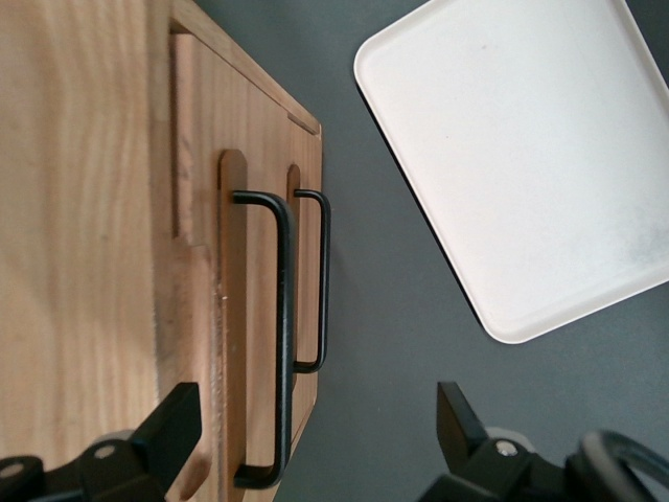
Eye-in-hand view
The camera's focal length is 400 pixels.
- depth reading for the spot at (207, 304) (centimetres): 19.9
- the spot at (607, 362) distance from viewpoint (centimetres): 45.2
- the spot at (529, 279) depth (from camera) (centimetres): 45.3
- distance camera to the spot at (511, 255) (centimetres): 45.3
